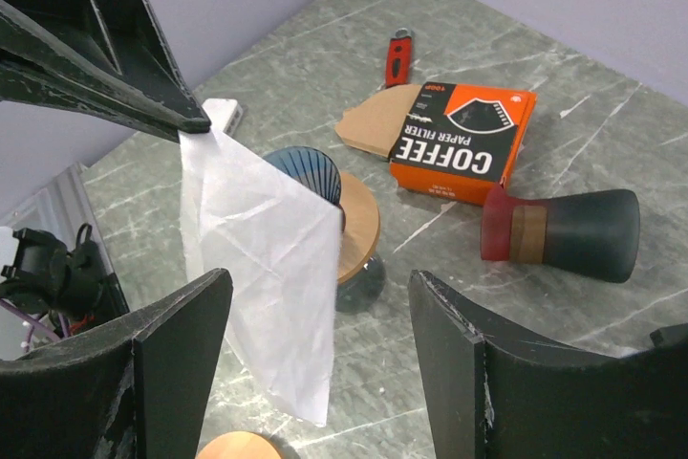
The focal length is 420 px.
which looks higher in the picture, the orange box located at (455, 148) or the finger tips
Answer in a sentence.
The orange box located at (455, 148) is higher in the picture.
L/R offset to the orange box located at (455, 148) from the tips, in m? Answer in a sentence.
Lining my fingers up with the orange box located at (455, 148) takes a sideways move of 0.144 m to the right.
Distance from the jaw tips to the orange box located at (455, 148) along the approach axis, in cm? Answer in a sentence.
Looking down the gripper's axis, the fingertips are behind the orange box located at (455, 148) by 29.9 cm.
